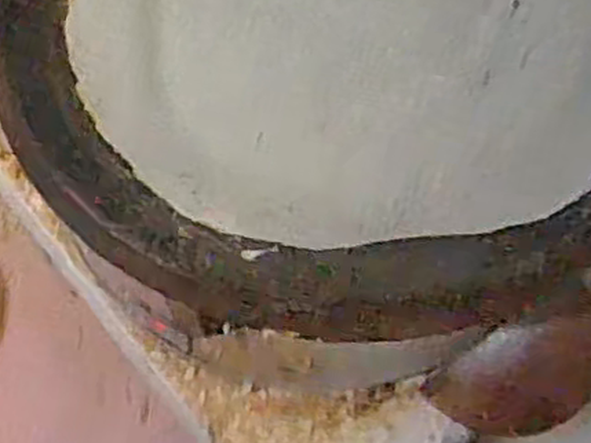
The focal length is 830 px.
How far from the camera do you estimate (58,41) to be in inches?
24.15

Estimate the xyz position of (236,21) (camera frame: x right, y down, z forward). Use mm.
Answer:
(-48, -158, 638)

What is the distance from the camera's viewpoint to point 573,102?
2.083 ft

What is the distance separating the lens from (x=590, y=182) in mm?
615

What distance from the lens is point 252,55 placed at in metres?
0.632

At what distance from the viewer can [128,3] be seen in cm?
62.3

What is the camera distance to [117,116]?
1.936 feet

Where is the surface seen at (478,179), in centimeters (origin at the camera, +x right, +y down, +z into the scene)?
(12.5, -3.2, 60.8)

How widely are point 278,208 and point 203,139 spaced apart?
77 mm

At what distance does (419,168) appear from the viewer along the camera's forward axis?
609mm

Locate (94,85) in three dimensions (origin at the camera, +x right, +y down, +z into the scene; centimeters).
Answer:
(-15.0, -10.1, 59.3)

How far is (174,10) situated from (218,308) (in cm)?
23.3

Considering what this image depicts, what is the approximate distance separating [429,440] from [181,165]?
1.262 feet

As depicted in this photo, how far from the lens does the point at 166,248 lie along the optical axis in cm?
58.3

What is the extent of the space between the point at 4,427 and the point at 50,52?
0.914 meters

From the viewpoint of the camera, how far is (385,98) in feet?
2.045
